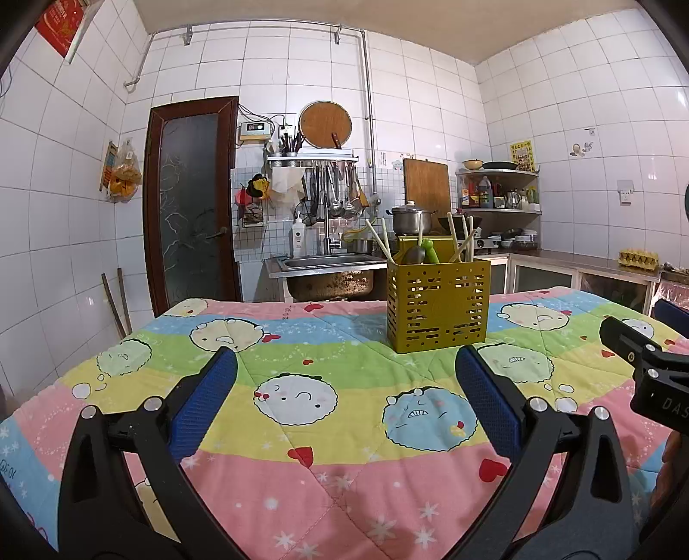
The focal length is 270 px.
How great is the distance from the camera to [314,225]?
1.666 metres

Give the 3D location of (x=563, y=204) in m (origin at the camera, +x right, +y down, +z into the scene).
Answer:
(1.718, -0.548, 1.511)

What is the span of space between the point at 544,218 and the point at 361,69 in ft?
6.235

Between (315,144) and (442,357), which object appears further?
(315,144)

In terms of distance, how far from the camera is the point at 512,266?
5.052 feet

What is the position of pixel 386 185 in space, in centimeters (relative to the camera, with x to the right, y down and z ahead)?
(29.9, -63.8, 182.0)

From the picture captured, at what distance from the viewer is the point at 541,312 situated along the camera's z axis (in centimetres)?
42.9

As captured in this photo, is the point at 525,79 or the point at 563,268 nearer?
the point at 563,268

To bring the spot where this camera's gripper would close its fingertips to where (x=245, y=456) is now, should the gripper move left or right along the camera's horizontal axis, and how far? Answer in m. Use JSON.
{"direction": "left", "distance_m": 0.084}

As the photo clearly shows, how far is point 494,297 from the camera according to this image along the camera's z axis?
0.543 metres

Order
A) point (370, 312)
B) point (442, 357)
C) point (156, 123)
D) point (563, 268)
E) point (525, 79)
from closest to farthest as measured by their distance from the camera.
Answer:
1. point (442, 357)
2. point (370, 312)
3. point (563, 268)
4. point (156, 123)
5. point (525, 79)

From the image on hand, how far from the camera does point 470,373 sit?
0.307 ft

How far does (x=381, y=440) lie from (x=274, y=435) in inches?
3.80

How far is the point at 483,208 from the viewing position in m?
1.886

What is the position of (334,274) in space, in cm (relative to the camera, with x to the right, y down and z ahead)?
(-4.7, 0.0, 125.9)

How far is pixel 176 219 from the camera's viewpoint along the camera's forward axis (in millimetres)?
1435

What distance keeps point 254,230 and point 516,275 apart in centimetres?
174.6

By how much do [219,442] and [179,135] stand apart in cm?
185.1

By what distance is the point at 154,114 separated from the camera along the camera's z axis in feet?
3.996

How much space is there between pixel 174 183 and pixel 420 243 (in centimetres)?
164.8

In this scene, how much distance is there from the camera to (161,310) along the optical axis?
4.806 ft

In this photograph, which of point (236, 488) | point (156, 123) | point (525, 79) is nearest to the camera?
point (236, 488)

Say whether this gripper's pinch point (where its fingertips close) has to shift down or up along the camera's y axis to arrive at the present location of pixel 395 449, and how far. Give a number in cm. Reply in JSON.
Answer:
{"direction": "down", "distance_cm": 11.3}

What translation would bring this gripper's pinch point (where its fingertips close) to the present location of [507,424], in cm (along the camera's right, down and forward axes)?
(5.0, 1.1, -7.0)

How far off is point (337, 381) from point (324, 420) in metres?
0.072

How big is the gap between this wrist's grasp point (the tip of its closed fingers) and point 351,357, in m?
0.241

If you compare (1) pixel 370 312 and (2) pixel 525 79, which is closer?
(1) pixel 370 312
